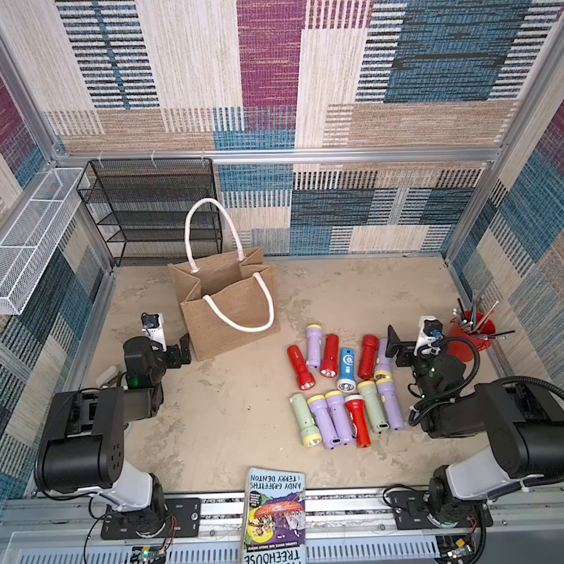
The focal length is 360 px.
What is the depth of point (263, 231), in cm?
119.2
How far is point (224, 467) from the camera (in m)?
0.82
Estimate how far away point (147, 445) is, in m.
0.85
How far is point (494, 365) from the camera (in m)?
1.03
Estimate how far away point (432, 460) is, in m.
0.82
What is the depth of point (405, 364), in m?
0.85
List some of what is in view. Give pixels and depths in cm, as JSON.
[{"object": "purple flashlight", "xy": [335, 400], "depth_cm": 87.3}, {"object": "blue flashlight", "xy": [347, 384], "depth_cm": 91.2}, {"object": "red flashlight", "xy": [329, 369], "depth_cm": 94.3}, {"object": "purple flashlight", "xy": [318, 404], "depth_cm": 86.9}, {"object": "red flashlight lower row", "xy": [355, 403], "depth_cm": 87.1}]
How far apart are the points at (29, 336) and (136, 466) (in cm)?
40.0
